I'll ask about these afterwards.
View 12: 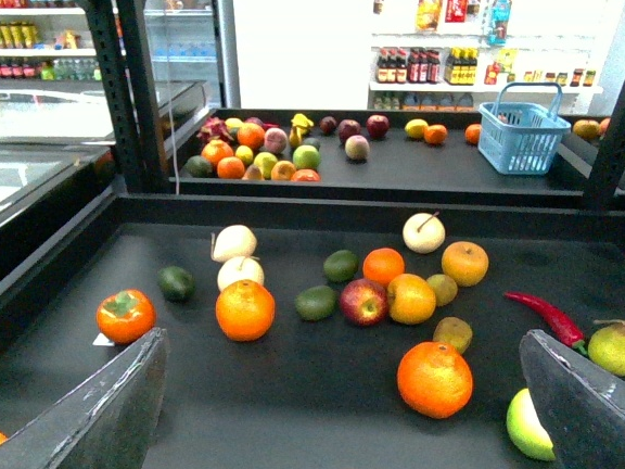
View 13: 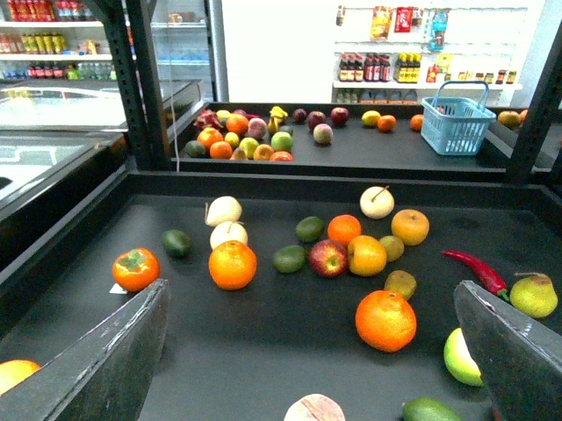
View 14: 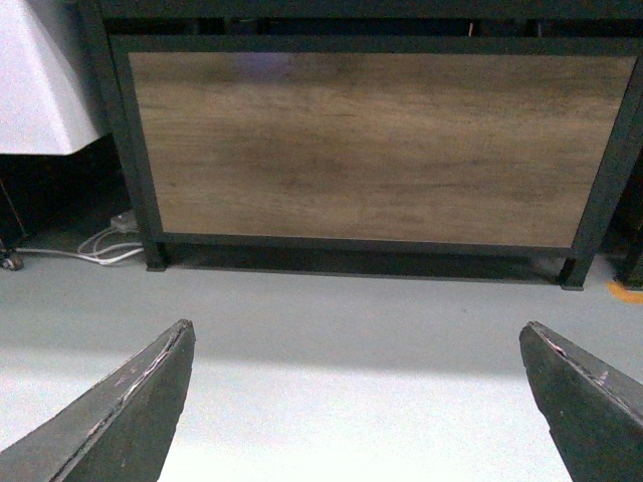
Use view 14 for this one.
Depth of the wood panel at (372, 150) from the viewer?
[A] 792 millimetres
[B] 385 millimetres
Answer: A
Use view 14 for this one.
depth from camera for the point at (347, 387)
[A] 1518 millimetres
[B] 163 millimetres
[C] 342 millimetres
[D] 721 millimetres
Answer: D
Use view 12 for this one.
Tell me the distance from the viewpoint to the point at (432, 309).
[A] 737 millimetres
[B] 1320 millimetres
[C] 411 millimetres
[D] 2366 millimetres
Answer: A
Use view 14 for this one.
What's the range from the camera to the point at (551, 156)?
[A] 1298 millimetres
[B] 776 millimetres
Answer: B
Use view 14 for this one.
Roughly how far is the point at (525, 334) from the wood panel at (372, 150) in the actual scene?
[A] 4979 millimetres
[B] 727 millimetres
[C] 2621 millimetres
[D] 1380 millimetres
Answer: B
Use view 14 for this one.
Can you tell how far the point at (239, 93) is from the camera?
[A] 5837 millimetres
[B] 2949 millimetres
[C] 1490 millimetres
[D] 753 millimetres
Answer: D
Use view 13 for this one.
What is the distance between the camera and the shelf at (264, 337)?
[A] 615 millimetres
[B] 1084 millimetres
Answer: A
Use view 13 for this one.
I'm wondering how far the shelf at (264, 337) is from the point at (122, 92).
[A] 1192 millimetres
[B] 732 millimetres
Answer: B
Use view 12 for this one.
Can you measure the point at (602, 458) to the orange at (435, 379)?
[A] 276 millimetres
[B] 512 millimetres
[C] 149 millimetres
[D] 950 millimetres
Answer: B
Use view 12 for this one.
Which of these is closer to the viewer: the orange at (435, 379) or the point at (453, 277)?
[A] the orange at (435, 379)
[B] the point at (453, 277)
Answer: A
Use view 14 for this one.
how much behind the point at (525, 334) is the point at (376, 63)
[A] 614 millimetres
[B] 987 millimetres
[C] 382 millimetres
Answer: A
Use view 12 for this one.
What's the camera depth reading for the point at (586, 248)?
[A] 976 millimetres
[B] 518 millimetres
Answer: A
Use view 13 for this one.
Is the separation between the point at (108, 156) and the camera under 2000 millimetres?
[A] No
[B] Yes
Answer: B
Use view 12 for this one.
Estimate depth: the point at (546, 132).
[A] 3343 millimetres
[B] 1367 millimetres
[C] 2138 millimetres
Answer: B
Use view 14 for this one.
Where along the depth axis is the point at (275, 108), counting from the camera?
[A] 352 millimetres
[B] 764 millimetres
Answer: B
